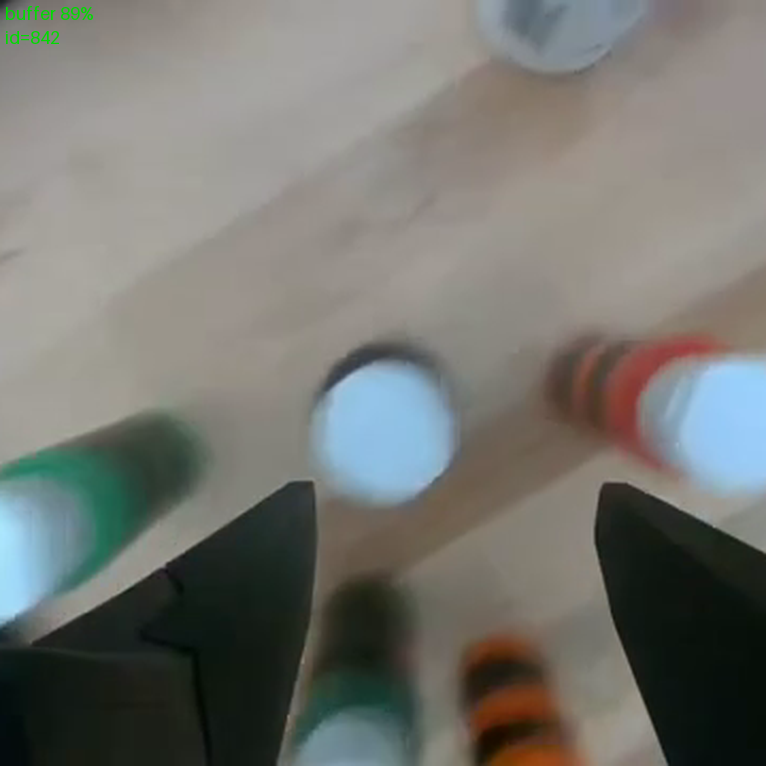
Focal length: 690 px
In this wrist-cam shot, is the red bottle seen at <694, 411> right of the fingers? Yes.
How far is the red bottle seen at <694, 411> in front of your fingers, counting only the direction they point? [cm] 2.6
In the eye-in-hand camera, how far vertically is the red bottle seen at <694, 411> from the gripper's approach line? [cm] up by 0.7
